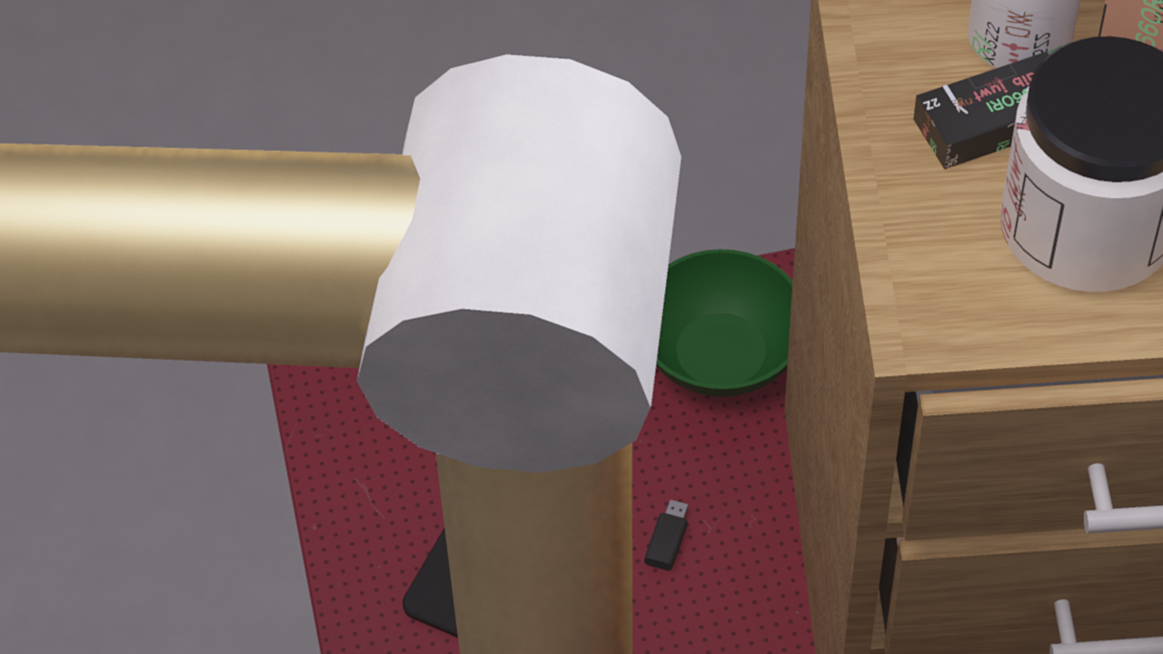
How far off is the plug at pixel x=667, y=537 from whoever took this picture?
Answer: 1.64 m
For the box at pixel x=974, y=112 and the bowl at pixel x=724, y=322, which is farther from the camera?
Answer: The bowl
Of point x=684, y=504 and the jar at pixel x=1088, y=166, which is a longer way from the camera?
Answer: Point x=684, y=504
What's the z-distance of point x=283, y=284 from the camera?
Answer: 0.89 m
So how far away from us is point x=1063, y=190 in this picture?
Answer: 1.17 m
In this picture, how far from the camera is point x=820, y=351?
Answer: 1.45 m
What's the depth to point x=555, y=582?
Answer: 1.02 m
